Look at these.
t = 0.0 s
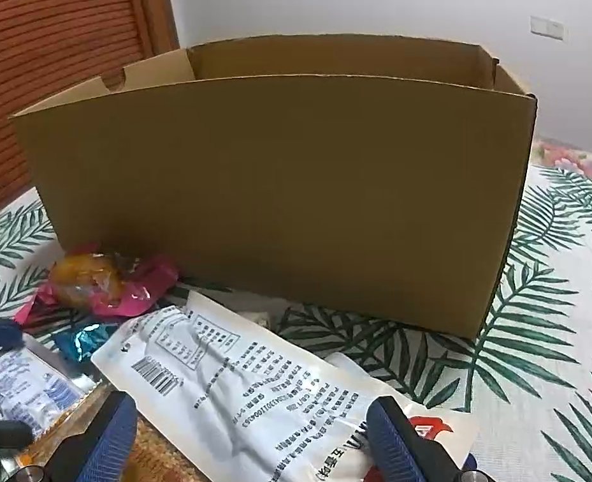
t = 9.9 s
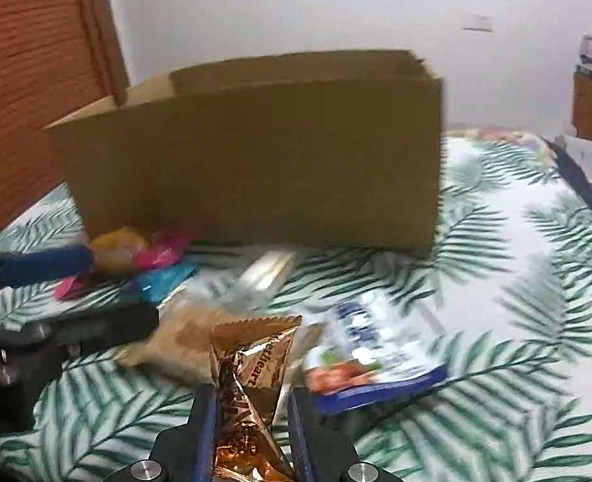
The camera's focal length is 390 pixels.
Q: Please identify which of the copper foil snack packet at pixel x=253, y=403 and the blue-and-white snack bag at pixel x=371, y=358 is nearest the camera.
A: copper foil snack packet
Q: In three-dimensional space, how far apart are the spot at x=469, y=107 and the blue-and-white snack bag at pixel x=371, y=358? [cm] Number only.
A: 213.5
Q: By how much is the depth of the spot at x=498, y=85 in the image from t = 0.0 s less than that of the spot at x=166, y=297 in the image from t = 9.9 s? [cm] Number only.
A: 6.9
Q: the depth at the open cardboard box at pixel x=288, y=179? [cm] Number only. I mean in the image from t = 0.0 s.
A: 17.2
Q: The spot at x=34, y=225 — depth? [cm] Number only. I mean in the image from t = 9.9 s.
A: 41.0
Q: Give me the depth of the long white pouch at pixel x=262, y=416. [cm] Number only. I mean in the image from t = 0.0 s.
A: 12.3
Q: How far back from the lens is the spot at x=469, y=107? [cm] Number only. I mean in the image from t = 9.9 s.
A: 192.7
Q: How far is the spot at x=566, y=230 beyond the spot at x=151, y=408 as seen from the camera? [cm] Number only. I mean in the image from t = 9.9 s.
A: 10.8
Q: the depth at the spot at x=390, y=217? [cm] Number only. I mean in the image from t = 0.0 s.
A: 16.5
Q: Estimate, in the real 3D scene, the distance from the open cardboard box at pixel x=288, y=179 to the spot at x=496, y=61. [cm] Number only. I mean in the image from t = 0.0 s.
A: 16.9
